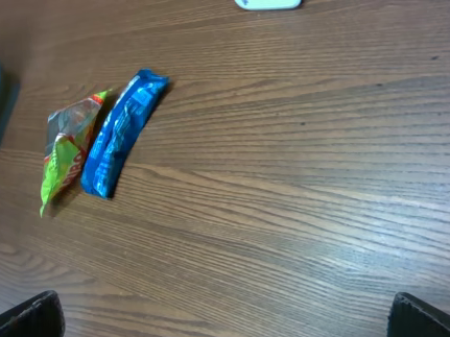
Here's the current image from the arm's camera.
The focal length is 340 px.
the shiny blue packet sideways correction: 13 cm to the left
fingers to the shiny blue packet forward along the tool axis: 38 cm
